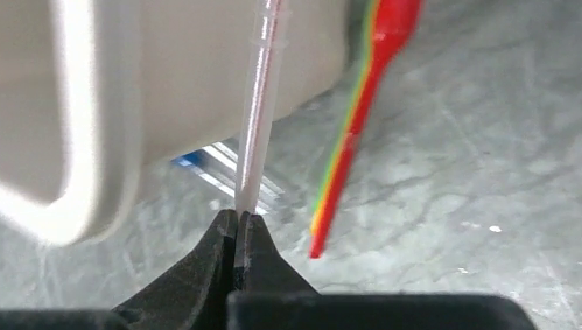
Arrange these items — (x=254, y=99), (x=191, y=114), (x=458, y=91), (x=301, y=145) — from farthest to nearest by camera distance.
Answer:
(x=301, y=145) > (x=458, y=91) > (x=254, y=99) > (x=191, y=114)

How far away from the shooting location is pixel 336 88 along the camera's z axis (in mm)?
236

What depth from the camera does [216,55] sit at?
15.0 centimetres

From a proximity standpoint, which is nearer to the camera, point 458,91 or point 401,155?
point 458,91

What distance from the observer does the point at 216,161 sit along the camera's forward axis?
296mm

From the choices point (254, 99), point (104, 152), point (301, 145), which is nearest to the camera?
point (104, 152)

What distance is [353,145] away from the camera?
0.774 feet

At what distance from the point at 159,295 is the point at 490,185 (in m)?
0.157

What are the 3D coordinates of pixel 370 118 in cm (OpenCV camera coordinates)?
(3.5, -2.1, 22.9)

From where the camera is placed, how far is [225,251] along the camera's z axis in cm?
11.0

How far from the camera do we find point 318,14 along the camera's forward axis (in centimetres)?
20.0

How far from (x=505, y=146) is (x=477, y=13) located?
0.168 ft

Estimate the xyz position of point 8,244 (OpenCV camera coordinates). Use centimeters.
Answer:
(-29.9, 8.4, 51.7)

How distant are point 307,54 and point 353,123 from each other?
0.045 metres

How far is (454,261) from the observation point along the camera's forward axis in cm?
22.0

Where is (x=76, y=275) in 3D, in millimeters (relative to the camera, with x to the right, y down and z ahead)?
(-190, 98, 437)

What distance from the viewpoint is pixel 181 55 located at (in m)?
0.135

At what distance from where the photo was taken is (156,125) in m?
0.133

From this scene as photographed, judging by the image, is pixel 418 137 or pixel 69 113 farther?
pixel 418 137

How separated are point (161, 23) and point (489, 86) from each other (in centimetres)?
12.9

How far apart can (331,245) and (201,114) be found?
0.129 m

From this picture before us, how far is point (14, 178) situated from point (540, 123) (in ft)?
0.593

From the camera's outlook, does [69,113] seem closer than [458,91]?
Yes
